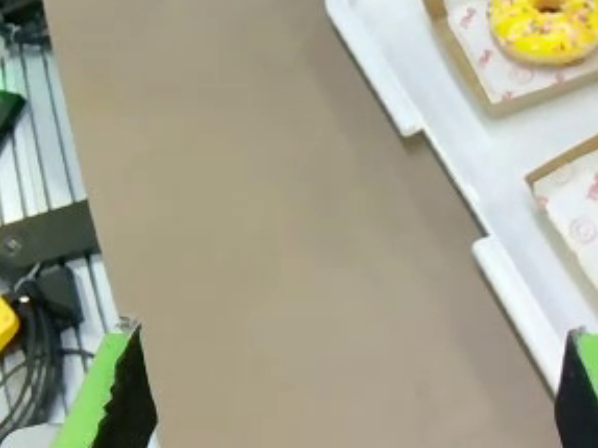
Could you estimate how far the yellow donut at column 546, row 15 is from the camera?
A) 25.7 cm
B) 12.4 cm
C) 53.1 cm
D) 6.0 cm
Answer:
C
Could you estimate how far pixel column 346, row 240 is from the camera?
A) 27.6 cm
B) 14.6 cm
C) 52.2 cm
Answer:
C
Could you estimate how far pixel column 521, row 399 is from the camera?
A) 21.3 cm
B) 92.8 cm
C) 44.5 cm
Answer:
C
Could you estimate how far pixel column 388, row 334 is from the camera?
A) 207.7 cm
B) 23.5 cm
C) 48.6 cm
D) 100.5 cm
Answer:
C
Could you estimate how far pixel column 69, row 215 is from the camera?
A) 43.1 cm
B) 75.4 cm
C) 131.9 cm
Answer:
B
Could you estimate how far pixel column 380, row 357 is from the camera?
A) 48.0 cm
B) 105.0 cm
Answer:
A
